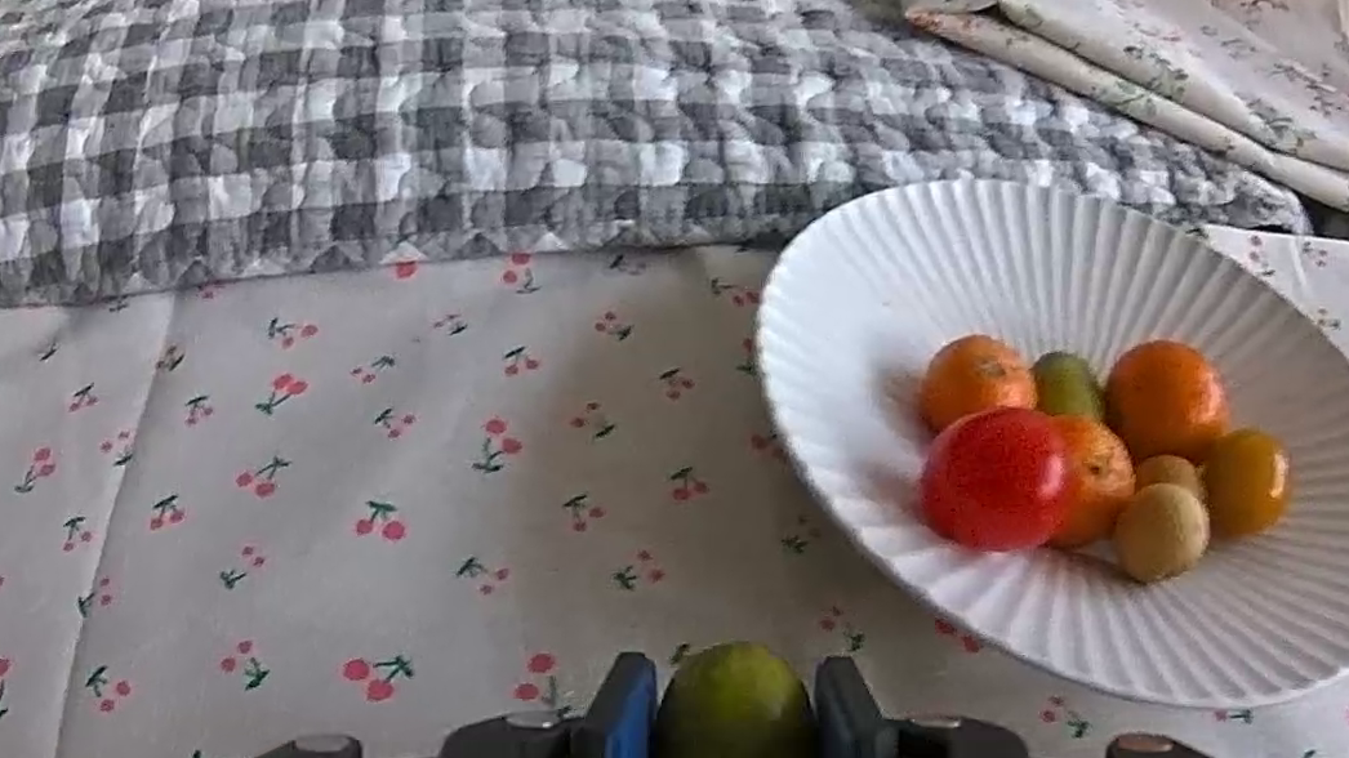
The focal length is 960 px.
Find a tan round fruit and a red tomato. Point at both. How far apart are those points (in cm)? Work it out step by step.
Tan round fruit: at (1161, 530), depth ≈ 23.4 cm
Red tomato: at (996, 477), depth ≈ 22.5 cm
Offset in the image plane ≈ 5.1 cm
Depth offset = 23.4 - 22.5 = 0.9 cm
Distance = √(offset in the image plane² + depth offset²) = √(5.1² + 0.9²) = 5.2 cm
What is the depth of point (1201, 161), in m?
0.391
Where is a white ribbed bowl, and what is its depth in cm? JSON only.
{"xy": [895, 273], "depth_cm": 30.9}
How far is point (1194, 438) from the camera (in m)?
0.266
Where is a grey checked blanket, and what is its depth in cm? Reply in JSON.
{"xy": [323, 53], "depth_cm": 31.3}
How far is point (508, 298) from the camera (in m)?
0.317
